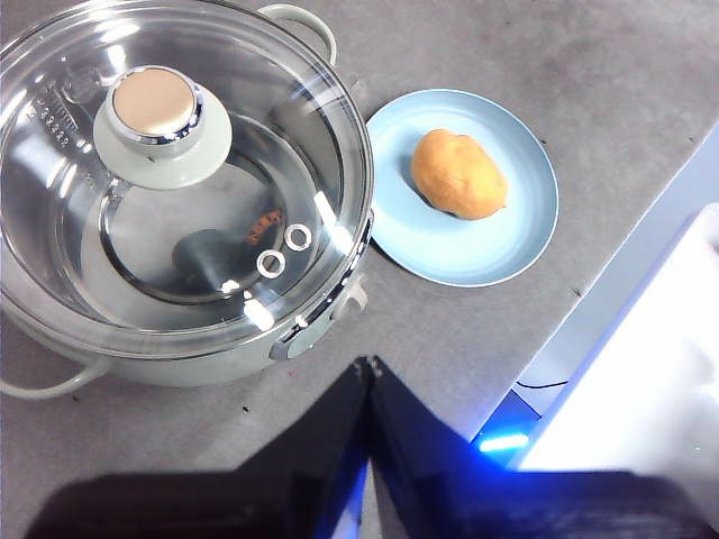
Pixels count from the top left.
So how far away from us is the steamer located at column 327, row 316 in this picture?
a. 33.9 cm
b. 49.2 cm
a
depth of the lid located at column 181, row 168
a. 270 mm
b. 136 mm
a
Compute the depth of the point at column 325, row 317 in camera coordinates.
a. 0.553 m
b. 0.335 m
b
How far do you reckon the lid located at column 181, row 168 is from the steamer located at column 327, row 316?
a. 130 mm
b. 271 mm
a
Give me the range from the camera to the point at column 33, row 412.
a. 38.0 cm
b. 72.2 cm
a
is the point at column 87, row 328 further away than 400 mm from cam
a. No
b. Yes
a
